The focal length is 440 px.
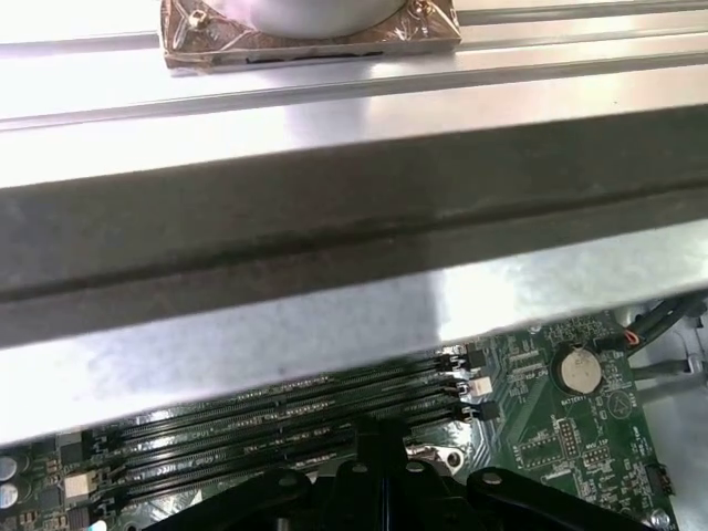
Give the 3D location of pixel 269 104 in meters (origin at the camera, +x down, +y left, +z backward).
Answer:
(-0.087, 0.043, -0.229)

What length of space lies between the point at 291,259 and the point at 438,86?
0.24 m

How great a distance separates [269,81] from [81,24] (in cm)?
9.6

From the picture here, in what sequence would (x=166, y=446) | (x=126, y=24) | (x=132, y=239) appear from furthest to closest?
1. (x=126, y=24)
2. (x=166, y=446)
3. (x=132, y=239)

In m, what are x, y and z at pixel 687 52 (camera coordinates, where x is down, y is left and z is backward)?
(-0.142, -0.219, -0.283)

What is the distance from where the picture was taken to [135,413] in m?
0.03

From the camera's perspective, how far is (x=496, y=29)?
0.26m

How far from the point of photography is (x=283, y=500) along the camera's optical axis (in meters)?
0.09

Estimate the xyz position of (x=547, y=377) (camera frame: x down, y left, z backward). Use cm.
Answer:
(4.8, -8.8, -19.7)

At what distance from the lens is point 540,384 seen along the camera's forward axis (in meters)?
0.20

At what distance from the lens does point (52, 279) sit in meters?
0.03

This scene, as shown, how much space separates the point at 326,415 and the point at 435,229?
15.2 cm

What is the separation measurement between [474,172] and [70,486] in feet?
0.55

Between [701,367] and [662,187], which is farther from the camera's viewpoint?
[701,367]

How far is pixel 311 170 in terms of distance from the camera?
0.04 meters

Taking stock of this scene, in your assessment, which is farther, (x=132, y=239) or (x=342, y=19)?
(x=342, y=19)

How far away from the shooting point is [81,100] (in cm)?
20.8

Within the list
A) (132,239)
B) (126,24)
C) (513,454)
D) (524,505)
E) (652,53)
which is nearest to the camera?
(132,239)

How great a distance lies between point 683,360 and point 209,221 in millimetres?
272

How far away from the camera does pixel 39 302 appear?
0.104 feet

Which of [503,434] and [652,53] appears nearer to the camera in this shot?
[503,434]

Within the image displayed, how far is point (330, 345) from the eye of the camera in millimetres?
35

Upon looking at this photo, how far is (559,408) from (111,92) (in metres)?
0.26
